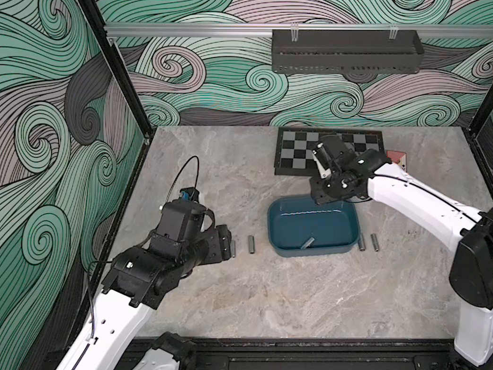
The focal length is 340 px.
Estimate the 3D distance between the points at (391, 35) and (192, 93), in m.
0.650
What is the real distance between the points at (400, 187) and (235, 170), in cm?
66.1
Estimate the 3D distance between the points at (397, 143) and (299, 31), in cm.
51.8
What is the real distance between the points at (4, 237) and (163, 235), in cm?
38.0
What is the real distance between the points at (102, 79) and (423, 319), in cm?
108.2
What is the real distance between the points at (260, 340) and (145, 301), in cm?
43.9
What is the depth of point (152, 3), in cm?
93.3
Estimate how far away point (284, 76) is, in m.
1.120
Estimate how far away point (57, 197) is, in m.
0.811
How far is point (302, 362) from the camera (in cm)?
77.5
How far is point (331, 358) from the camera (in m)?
0.783
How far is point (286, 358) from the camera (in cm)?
77.9
